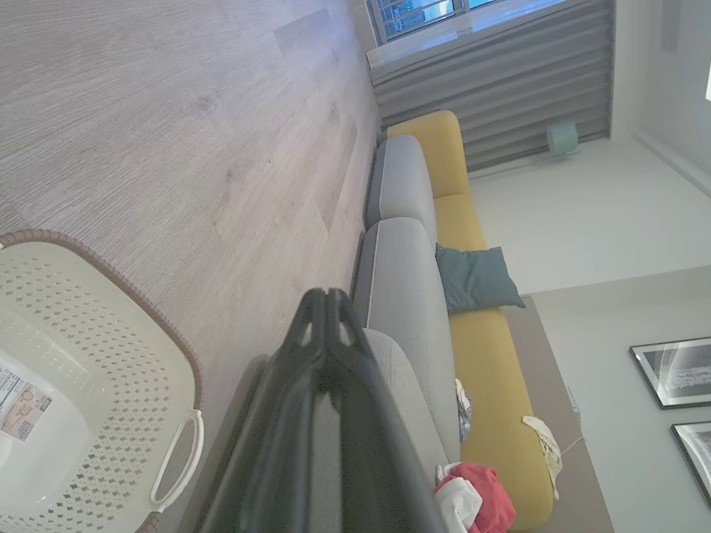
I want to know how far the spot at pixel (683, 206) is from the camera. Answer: Maybe 261.7 cm.
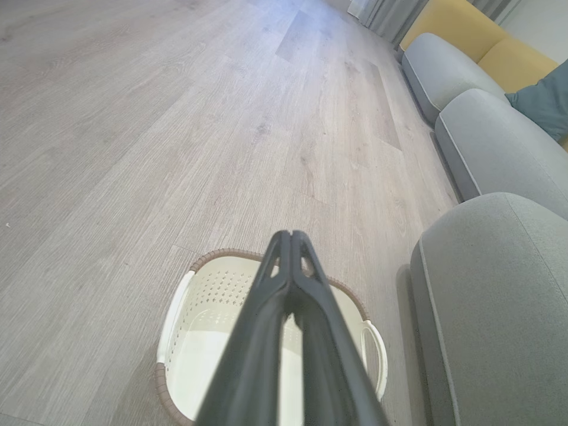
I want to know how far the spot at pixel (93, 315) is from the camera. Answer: Maybe 44.8 cm.
